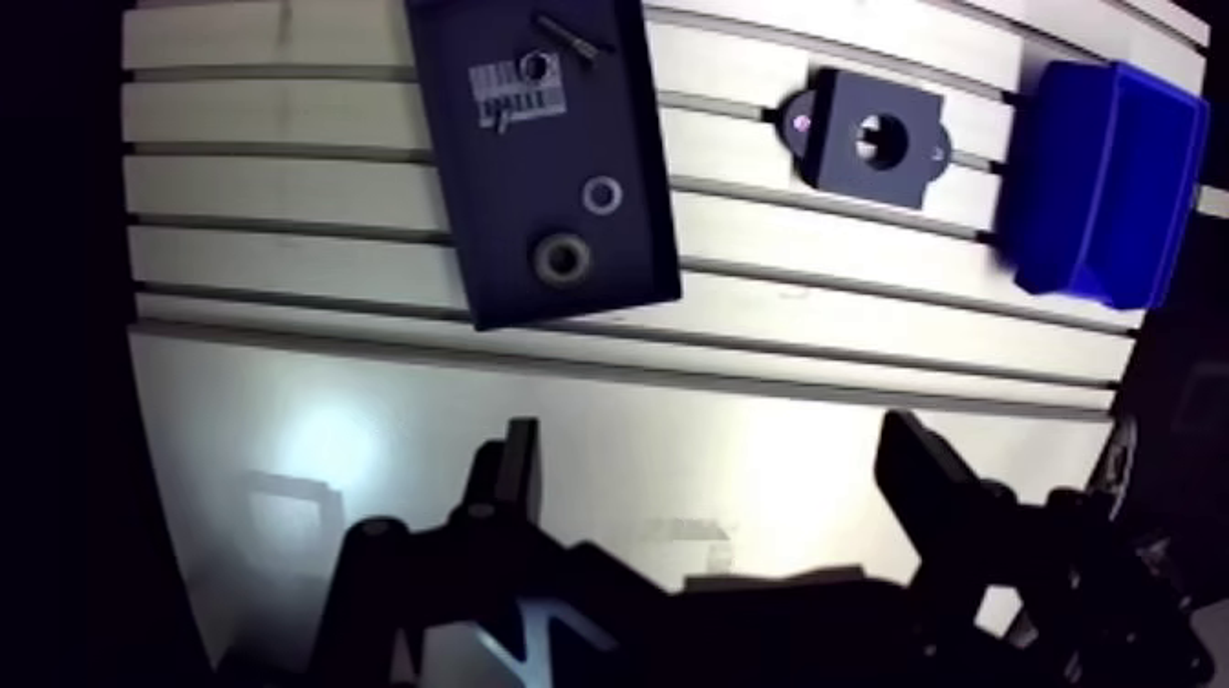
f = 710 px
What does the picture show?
A dark gripper is over a pale slatted work surface with a dark tray of small metal parts, a dark block with a round hole, and a blue bin.

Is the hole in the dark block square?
No, it's round.

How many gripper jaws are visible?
Two

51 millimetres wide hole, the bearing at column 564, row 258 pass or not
Yep

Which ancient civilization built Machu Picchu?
The Inca

